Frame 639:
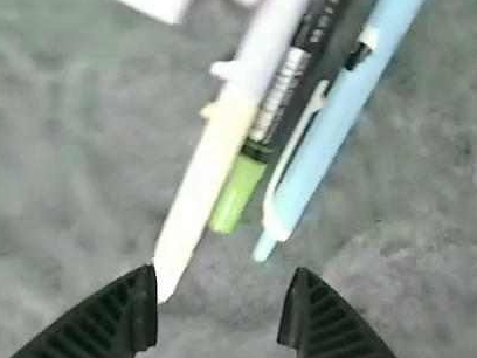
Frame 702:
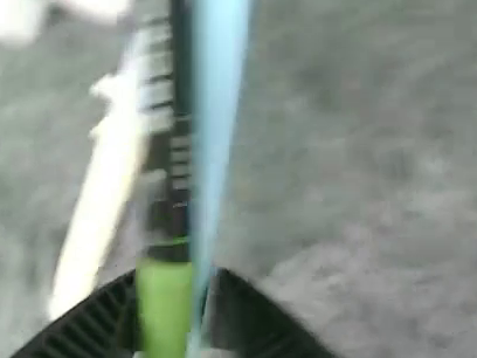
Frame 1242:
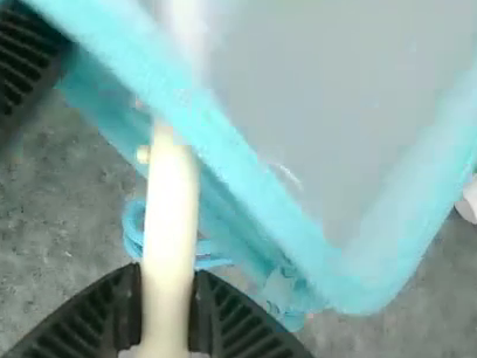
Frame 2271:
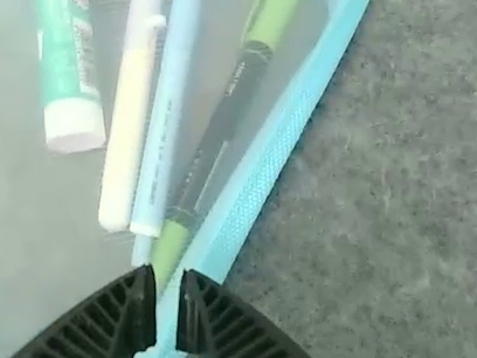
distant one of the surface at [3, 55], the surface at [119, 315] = surface at [3, 55]
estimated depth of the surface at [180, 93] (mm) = 207
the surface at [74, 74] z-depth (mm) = 196
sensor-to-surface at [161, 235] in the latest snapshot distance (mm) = 189
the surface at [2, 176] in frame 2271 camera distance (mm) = 186
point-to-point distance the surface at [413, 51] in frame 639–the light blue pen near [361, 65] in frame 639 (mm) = 17
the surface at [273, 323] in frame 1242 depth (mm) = 110
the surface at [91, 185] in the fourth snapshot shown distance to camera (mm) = 190
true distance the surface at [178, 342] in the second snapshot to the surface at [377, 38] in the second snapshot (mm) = 93
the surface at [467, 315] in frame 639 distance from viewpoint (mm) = 190
